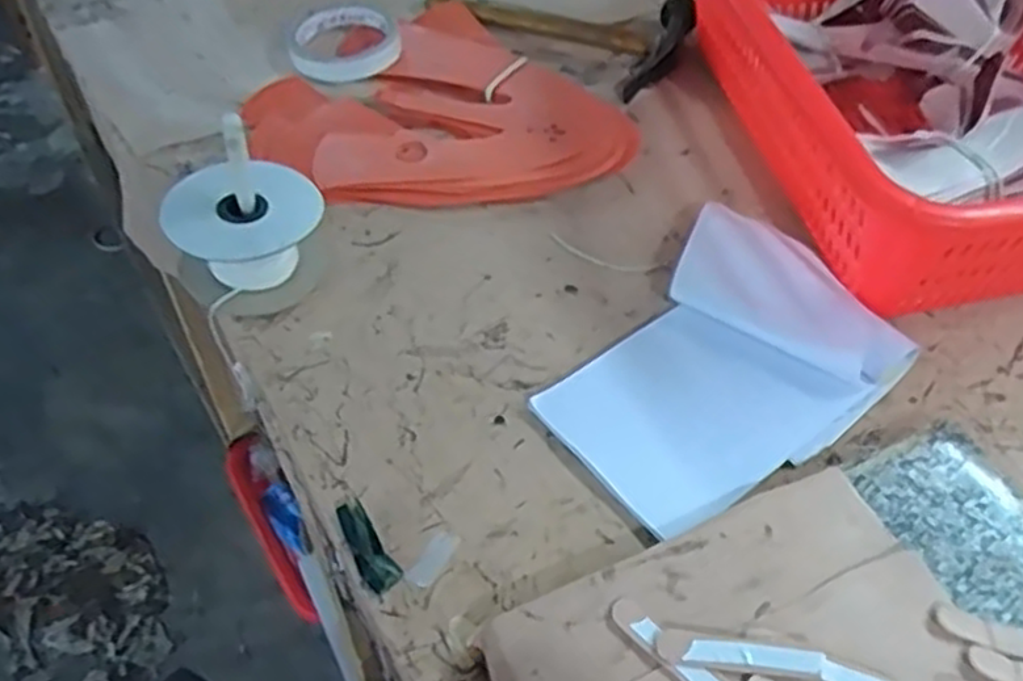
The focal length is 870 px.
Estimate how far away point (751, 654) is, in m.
0.41
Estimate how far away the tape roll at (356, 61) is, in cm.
74.2
